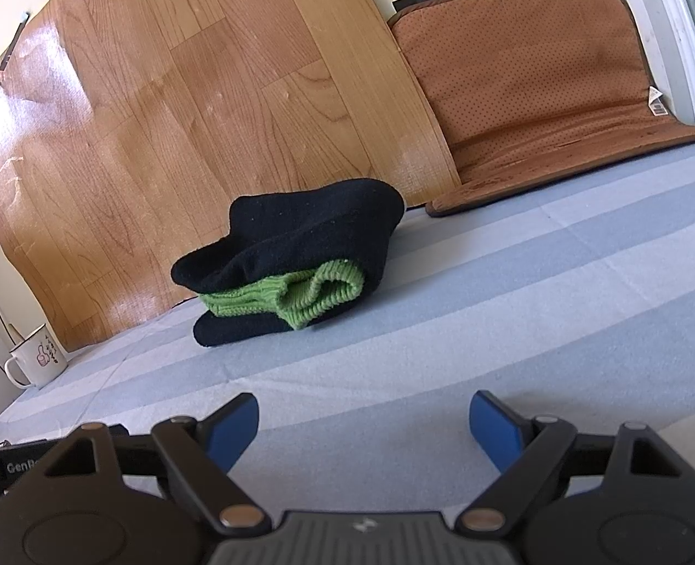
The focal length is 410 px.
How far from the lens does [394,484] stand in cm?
12.7

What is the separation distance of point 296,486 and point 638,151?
0.410 metres

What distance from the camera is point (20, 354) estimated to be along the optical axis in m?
0.491

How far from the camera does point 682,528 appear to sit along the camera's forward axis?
0.040 metres

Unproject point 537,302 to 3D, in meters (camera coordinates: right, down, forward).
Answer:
(0.094, 0.009, 0.186)

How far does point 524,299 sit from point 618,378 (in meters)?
0.079

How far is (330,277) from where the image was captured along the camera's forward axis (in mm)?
247

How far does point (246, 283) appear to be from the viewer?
0.291m

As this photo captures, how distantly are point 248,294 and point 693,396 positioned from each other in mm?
267

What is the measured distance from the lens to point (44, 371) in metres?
0.506

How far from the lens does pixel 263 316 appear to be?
296 millimetres

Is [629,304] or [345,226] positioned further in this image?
[345,226]

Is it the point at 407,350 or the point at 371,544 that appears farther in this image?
the point at 407,350

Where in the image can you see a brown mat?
[536, 92]

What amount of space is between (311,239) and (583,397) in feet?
0.630

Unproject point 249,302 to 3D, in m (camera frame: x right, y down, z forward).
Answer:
(-0.072, 0.014, 0.292)

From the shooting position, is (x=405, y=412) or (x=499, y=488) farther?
(x=405, y=412)

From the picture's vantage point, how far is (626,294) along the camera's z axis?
0.157 m
